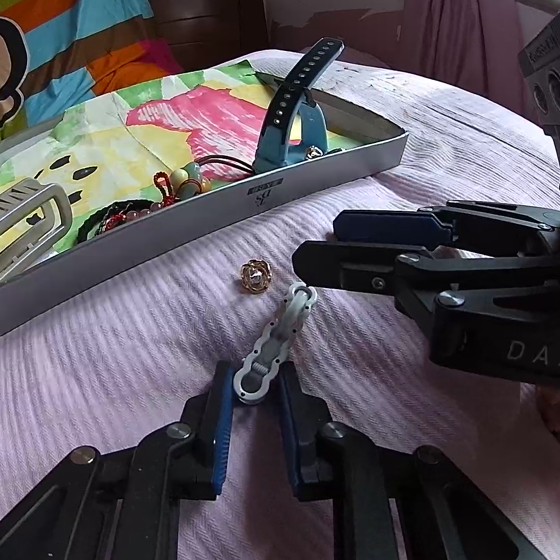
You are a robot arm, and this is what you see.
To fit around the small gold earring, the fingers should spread 1.4 cm.
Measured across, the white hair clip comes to 1.3 cm.
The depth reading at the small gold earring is 13.9 cm.
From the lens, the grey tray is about 14.5 cm away.
